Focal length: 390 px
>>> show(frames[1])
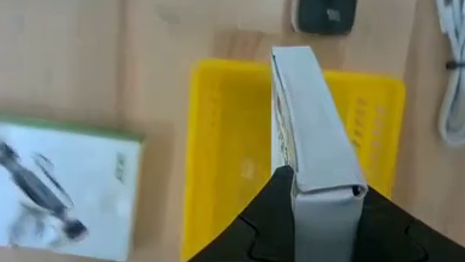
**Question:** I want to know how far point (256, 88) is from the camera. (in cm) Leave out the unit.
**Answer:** 25.4

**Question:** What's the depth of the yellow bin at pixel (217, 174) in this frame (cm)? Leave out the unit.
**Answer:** 26.8

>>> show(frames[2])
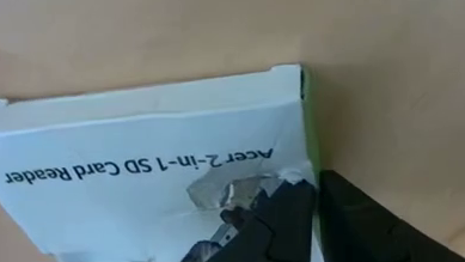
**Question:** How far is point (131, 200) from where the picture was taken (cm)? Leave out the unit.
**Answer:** 10.3

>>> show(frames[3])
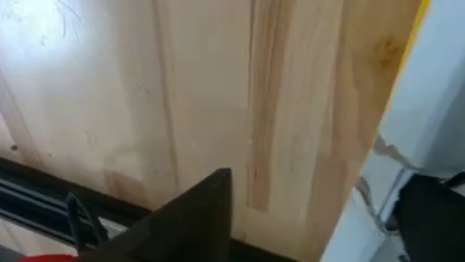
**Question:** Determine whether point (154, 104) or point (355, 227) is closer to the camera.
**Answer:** point (355, 227)

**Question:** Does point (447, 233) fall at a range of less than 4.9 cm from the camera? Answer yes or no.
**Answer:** No

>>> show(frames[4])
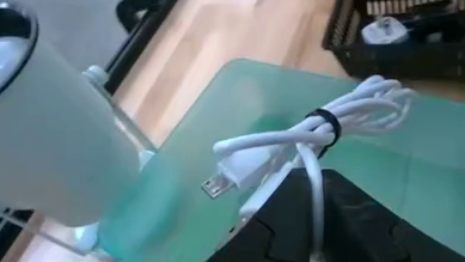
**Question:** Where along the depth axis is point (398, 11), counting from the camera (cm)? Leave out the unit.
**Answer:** 36.8

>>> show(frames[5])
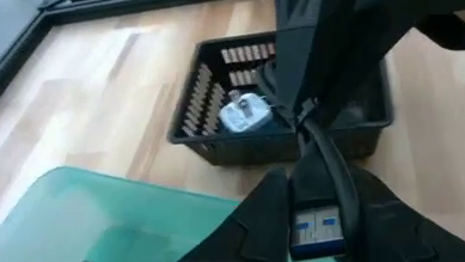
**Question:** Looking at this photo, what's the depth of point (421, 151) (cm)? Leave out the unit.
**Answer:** 26.9

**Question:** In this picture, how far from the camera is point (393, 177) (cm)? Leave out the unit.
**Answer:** 26.3

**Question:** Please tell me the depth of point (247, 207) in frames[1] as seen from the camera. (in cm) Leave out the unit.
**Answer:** 8.0

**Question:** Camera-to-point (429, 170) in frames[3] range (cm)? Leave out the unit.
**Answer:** 8.6

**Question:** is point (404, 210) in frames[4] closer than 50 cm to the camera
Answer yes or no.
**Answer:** Yes

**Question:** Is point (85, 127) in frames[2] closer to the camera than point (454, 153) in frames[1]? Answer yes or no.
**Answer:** Yes

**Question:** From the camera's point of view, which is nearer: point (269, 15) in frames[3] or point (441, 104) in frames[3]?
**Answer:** point (441, 104) in frames[3]

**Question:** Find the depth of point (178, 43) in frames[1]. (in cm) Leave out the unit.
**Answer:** 25.0

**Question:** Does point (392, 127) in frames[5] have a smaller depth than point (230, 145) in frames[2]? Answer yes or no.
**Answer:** No

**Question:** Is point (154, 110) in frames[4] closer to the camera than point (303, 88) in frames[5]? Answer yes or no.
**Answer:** No

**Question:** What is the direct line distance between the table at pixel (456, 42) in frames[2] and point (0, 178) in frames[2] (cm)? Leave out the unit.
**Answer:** 11.2

